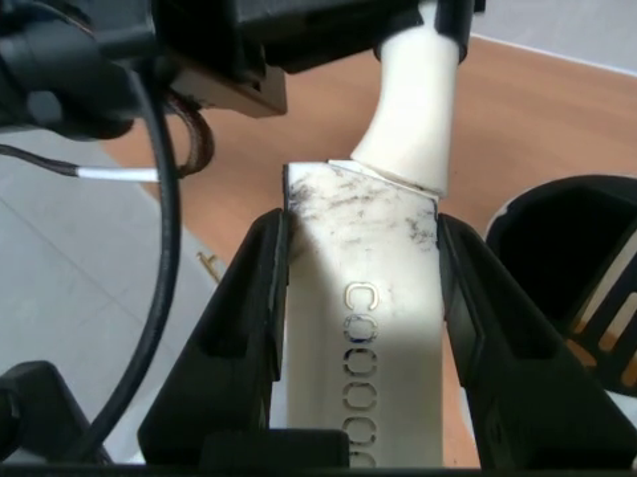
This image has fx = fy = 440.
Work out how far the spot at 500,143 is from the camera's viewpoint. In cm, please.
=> 63.7 cm
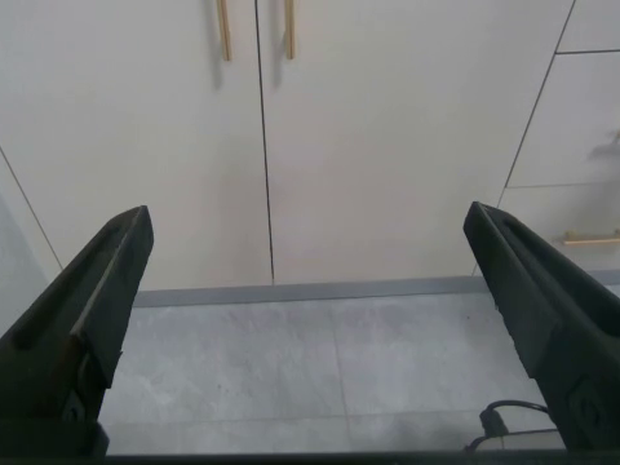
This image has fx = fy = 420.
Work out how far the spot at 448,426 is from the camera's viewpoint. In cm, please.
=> 78.6 cm
